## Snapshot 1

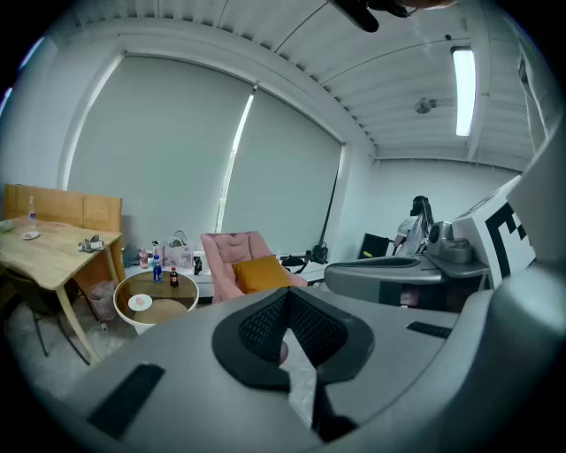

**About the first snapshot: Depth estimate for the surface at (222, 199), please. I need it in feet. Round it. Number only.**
4

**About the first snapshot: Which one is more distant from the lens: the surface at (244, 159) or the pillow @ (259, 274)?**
surface at (244, 159)

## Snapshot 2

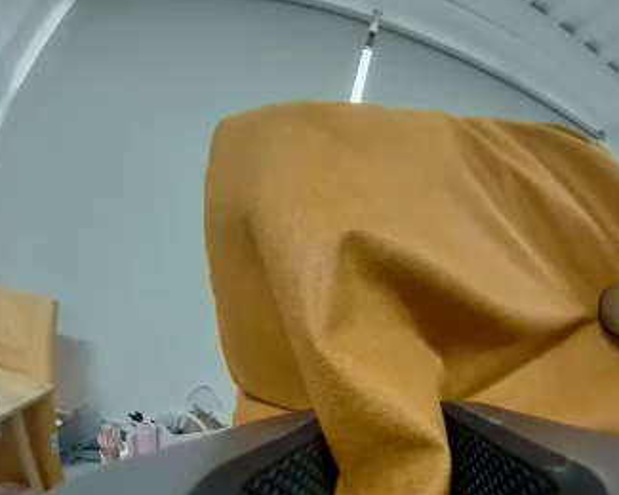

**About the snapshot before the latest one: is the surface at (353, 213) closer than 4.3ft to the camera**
No.

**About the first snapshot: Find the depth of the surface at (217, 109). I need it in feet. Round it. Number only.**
3

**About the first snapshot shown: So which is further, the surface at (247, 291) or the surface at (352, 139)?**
surface at (352, 139)

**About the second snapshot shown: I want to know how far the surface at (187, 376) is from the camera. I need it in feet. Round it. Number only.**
3

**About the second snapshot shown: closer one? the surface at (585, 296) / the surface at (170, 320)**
surface at (585, 296)

